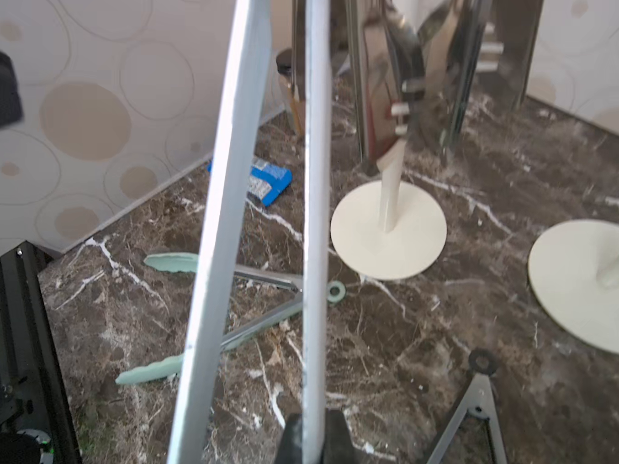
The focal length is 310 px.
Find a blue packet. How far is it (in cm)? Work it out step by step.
Location: (269, 177)
Edge pixels: (259, 201), (274, 164)
Apparent size = sqrt((274 - 259)**2 + (201 - 164)**2) = 40 px
Actual size ~ 5.7 cm
Depth = focal length * actual size / apparent size = 310 * 5.7 / 40 = 44.2 cm
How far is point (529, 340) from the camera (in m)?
0.296
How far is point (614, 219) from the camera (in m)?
0.344
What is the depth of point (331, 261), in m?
0.371
